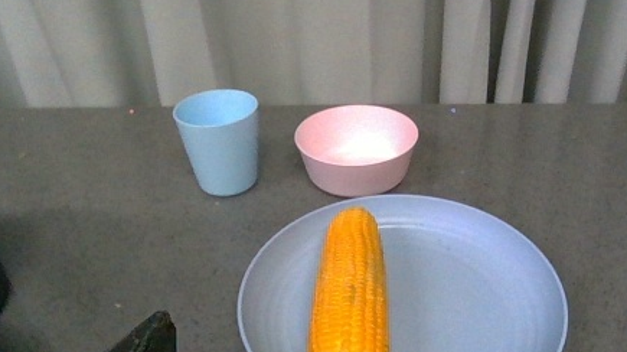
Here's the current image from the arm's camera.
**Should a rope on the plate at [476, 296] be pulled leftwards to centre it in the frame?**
Yes.

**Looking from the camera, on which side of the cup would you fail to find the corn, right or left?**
Left.

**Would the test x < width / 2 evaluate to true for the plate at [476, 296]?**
No.

